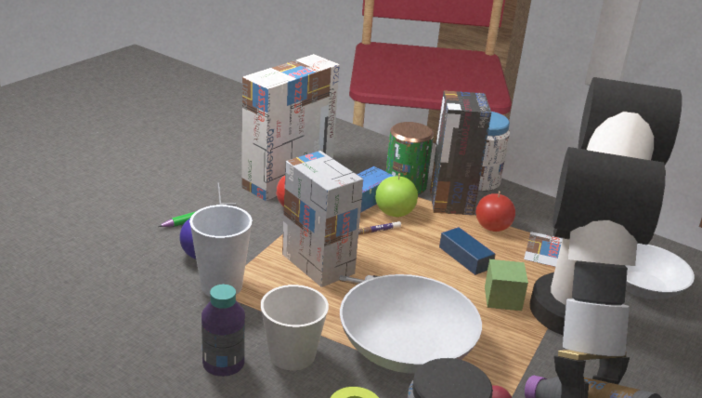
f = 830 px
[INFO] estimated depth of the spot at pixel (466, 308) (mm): 1102
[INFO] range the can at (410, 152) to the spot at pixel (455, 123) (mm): 110
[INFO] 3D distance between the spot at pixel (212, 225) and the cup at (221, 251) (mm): 72
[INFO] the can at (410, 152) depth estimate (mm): 1384
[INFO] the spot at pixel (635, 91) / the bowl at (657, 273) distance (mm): 441
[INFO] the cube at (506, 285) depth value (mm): 1151
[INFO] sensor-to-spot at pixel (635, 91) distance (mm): 922
